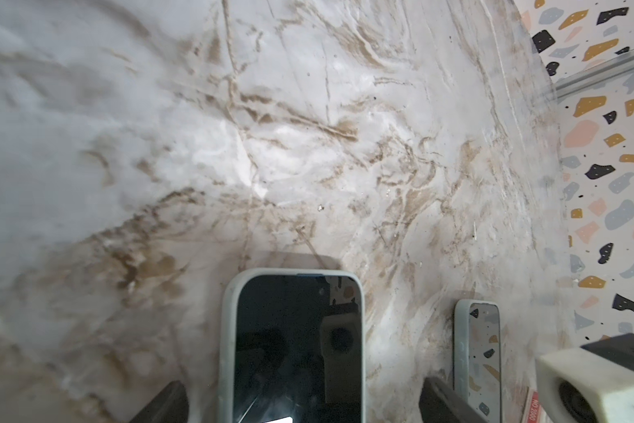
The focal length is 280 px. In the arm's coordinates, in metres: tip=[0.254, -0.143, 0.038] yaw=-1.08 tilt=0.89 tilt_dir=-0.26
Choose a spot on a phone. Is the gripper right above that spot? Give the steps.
Phone: at (292, 345)
Where the gripper would land: (269, 376)
Error right in the picture ≈ 0.012 m
Error up in the picture ≈ 0.010 m
Picture right, in the arm's axes = (cos(yaw), sin(yaw)) = (cos(-1.08), sin(-1.08)) = (0.471, -0.882)
Picture up, in the arm's axes = (-sin(yaw), cos(yaw)) = (0.882, 0.471)
Move = error right × picture right + error up × picture up = 0.012 × (0.471, -0.882) + 0.010 × (0.882, 0.471) = (0.014, -0.006) m
Goal = tip + move = (0.254, -0.143) + (0.014, -0.006) = (0.268, -0.149) m
Distance to move = √(0.014² + (-0.006)²) = 0.015 m
Lined up (within 0.02 m)? 0.015 < 0.02, so yes
